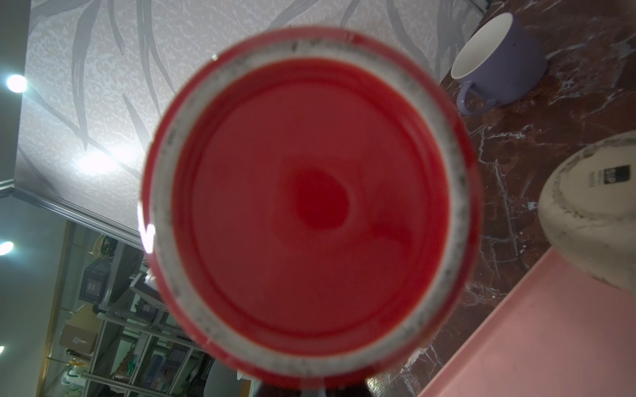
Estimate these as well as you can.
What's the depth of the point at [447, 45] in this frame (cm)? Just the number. 59.6
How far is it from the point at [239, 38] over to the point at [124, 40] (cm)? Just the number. 28.4
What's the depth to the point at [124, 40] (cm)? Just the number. 56.1
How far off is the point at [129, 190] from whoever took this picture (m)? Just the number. 0.698
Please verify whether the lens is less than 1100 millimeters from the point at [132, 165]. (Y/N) Y
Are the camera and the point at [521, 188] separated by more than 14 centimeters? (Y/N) Y
